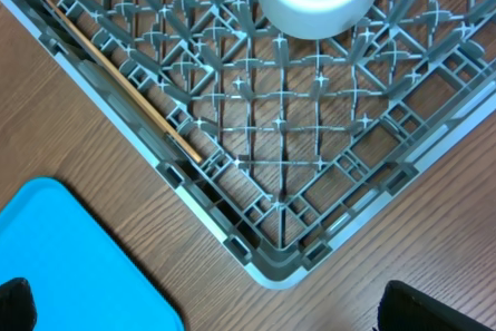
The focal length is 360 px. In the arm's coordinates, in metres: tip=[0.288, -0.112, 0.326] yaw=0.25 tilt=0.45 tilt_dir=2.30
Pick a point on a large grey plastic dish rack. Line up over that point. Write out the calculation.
Large grey plastic dish rack: pixel (447, 57)
Spot straight below the gripper: (269, 189)
Gap right in the image ≈ 0.176 m
Gap up in the image ≈ 0.138 m
Image right, in the arm's axes = (cos(yaw), sin(yaw)) = (cos(0.25), sin(0.25)) = (0.969, 0.247)
Image up, in the arm's axes = (-sin(yaw), cos(yaw)) = (-0.247, 0.969)
Move = gap right × image right + gap up × image up = 0.176 × (0.969, 0.247) + 0.138 × (-0.247, 0.969) = (0.136, 0.177) m
Target = tip + move = (0.288, -0.112) + (0.136, 0.177) = (0.424, 0.065) m
Distance to move = √(0.136² + 0.177²) = 0.223 m
Lined up to begin with (within 0.02 m)? 0.223 ≥ 0.02, so no
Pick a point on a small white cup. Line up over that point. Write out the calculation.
Small white cup: pixel (315, 0)
Spot straight below the gripper: (269, 189)
Gap right in the image ≈ 0.044 m
Gap up in the image ≈ 0.175 m
Image right, in the arm's axes = (cos(yaw), sin(yaw)) = (cos(0.25), sin(0.25)) = (0.969, 0.247)
Image up, in the arm's axes = (-sin(yaw), cos(yaw)) = (-0.247, 0.969)
Move = gap right × image right + gap up × image up = 0.044 × (0.969, 0.247) + 0.175 × (-0.247, 0.969) = (-0.001, 0.180) m
Target = tip + move = (0.288, -0.112) + (-0.001, 0.180) = (0.287, 0.068) m
Distance to move = √((-0.001)² + 0.180²) = 0.180 m
Lined up to begin with (within 0.02 m)? 0.180 ≥ 0.02, so no
